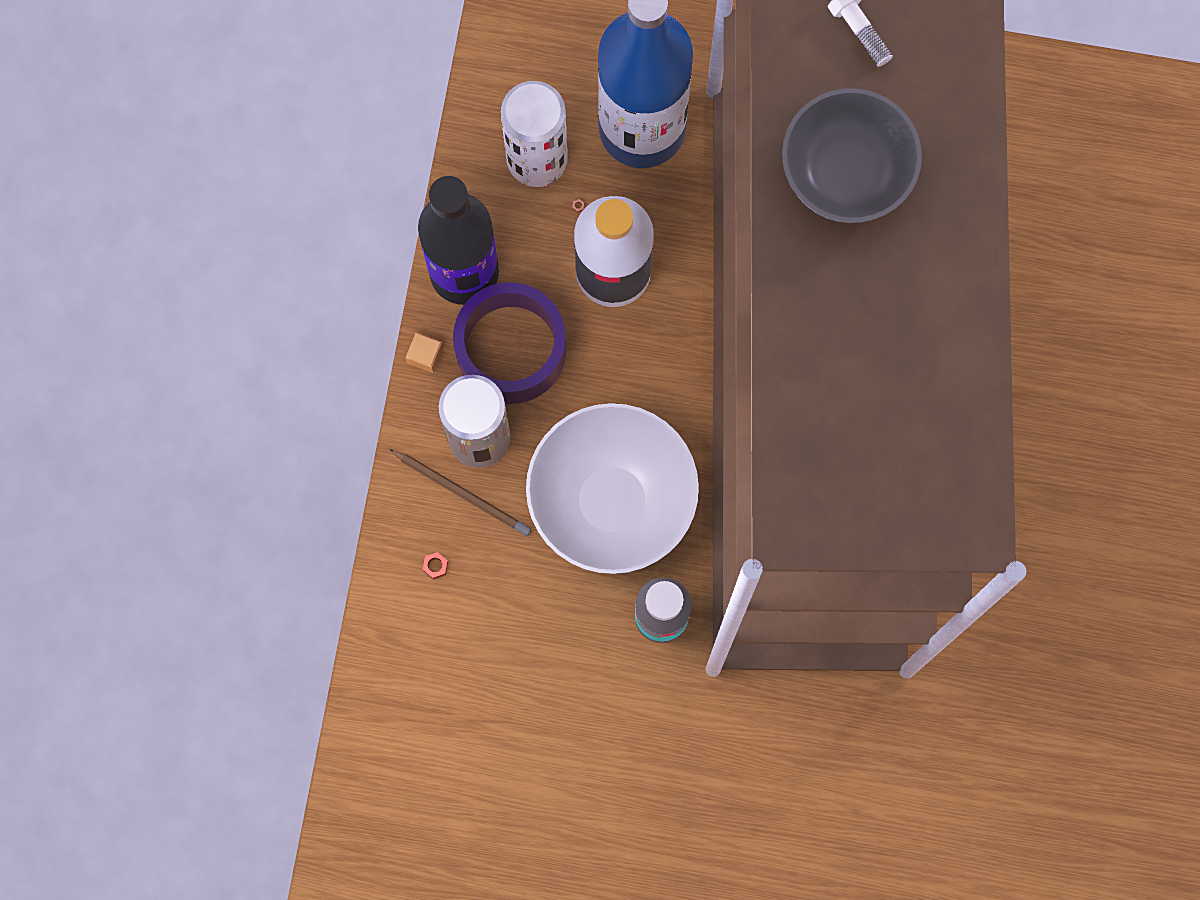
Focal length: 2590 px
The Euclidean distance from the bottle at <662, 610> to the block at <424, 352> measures 1 ft.
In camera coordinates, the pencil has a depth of 7 ft.
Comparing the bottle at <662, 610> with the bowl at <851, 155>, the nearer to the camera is the bowl.
